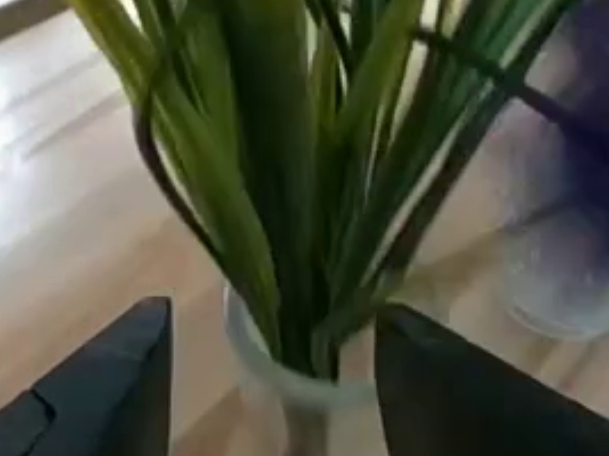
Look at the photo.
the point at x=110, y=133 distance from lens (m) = 0.418
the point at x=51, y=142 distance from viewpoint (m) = 0.408
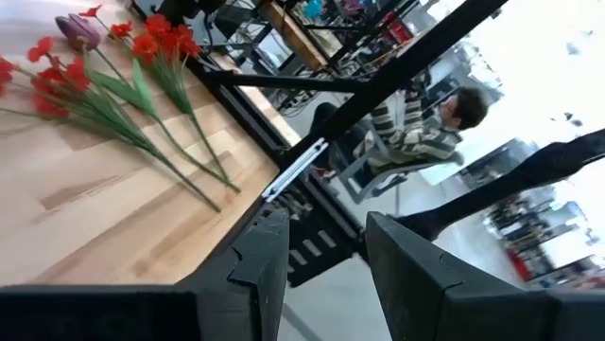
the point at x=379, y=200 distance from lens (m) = 3.561
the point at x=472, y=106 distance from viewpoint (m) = 1.638
